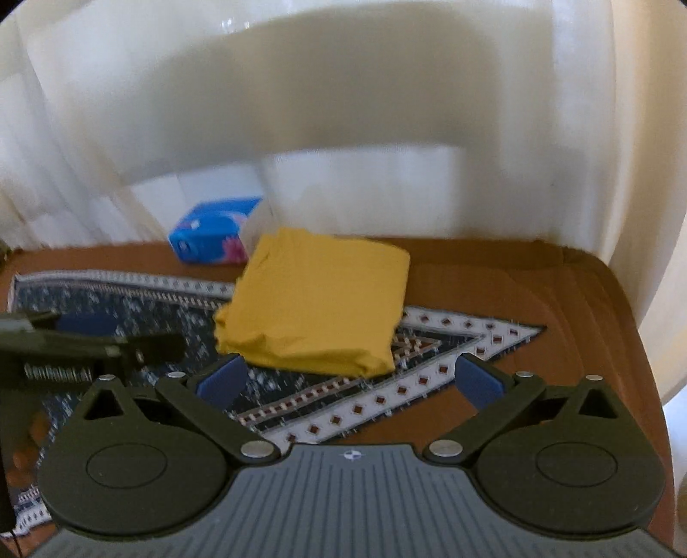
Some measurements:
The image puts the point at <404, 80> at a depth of 31 cm.
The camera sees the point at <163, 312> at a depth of 37 cm.
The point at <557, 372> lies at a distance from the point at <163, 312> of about 46 cm.
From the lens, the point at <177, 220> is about 50 cm away.
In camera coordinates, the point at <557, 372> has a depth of 24 cm.
